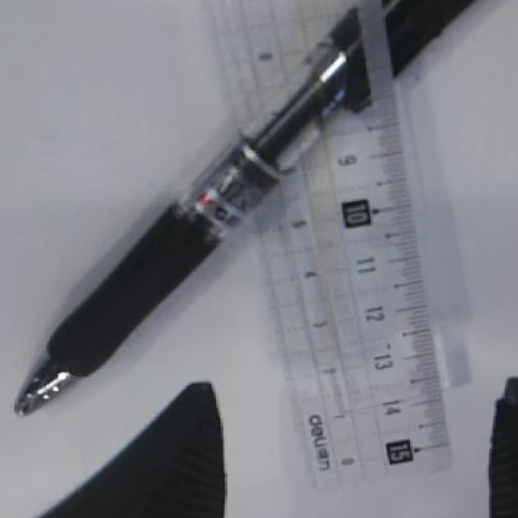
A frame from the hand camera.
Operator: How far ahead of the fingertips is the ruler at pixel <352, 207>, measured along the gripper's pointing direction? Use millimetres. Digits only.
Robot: 32
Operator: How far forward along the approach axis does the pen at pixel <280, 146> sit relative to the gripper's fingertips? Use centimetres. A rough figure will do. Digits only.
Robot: 3
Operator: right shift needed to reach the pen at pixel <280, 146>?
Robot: No.
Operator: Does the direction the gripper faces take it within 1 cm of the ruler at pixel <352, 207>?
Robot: No.
